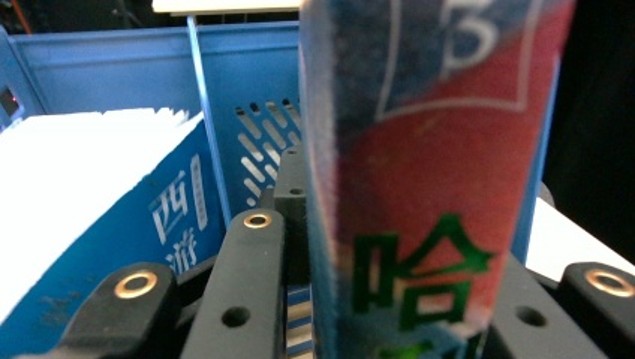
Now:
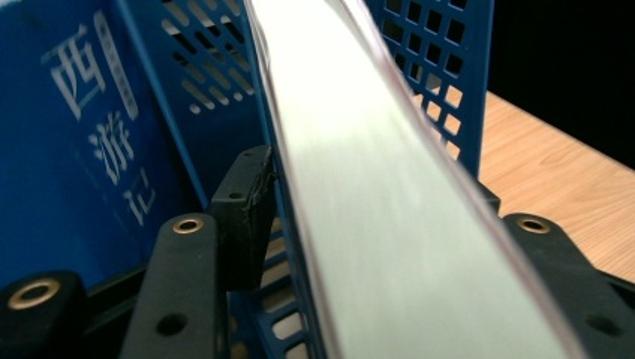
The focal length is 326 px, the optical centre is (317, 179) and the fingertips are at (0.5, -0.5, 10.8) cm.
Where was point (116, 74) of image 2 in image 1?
[197, 197]
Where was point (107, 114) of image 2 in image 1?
[183, 232]
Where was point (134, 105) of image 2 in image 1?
[204, 218]
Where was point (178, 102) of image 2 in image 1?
[239, 198]
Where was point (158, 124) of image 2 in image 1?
[219, 229]
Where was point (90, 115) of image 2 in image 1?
[171, 237]
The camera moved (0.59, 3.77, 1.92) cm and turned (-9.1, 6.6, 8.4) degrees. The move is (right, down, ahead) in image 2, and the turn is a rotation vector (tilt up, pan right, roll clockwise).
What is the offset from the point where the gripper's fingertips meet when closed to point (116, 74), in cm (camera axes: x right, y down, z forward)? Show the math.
Same point in image 1: (197, 197)
Lens distortion: small
Corrected for the turn = (197, 197) rotated by (9.1, -6.6, -8.4) degrees = (153, 166)
Parallax in y = 166 - 74 = 92 px
Pixels from centre = 166 - 179 = -13 px
Depth = (focal length · move down - pixels from centre · move ahead) / parallax = (326 · 3.77 - (-13) · 1.92) / 92 = (1229.02 - (-24.96)) / 92 = 1253.98 / 92 = 13.6 cm
Right of the camera ≈ -8.5 cm
Down from the camera ≈ -4.5 cm
Offset = (right, down, depth) - fingertips = (-8.5, -4.5, 13.6) - (0.5, -0.5, 10.8) = (-9.0, -4.0, 2.8) cm
Is that point where the fingertips would close? no
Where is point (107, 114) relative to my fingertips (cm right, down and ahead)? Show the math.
Same point in image 1: (183, 232)
Lens distortion: small
Corrected for the turn = (183, 232) rotated by (9.1, -6.6, -8.4) degrees = (146, 204)
Parallax in y = 204 - 114 = 90 px
Pixels from centre = 204 - 179 = 25 px
Depth = (focal length · move down - pixels from centre · move ahead) / parallax = (326 · 3.77 - 25 · 1.92) / 90 = (1229.02 - 48) / 90 = 1181.02 / 90 = 13.1 cm
Right of the camera = (x - centre x) · depth / focal length = (107 - 317) · 13.1 / 326 = -8.4 cm
Down from the camera = (y - centre y) · depth / focal length = (114 - 179) · 13.1 / 326 = -2.6 cm
Offset = (right, down, depth) - fingertips = (-8.4, -2.6, 13.1) - (0.5, -0.5, 10.8) = (-8.9, -2.1, 2.3) cm
Is that point where the fingertips would close? no
